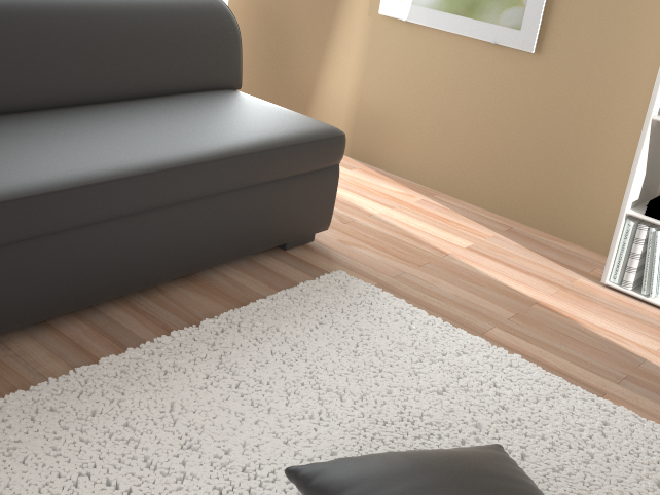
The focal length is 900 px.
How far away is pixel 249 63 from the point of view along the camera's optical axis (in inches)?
192

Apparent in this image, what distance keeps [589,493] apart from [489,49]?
224 cm

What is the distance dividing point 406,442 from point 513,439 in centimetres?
30

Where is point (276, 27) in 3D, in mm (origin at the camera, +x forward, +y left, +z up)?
(4708, 284, 1169)

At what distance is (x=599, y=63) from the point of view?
372 centimetres

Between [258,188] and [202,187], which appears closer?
[202,187]

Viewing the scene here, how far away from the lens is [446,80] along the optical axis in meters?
4.16

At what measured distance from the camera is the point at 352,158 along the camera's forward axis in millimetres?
4582

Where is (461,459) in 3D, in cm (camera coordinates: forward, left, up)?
(201, -27, -44)

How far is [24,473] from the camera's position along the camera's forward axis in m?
1.96

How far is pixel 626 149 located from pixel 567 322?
91cm

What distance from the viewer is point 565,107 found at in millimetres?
3847

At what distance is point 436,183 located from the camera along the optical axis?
432 cm

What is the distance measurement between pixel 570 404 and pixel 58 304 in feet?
4.78

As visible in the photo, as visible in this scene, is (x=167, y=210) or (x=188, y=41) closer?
(x=167, y=210)

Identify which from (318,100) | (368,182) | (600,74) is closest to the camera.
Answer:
(600,74)

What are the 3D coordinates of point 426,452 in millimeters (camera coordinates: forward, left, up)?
(2020, -202, -432)

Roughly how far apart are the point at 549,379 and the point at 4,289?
5.14 ft

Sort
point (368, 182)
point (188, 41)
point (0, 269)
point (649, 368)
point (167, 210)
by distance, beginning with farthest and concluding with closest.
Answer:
point (368, 182) → point (188, 41) → point (649, 368) → point (167, 210) → point (0, 269)

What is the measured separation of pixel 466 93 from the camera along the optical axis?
411 centimetres

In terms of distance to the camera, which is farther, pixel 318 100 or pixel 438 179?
pixel 318 100

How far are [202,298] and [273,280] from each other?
0.31 metres

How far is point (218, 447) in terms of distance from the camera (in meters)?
2.20
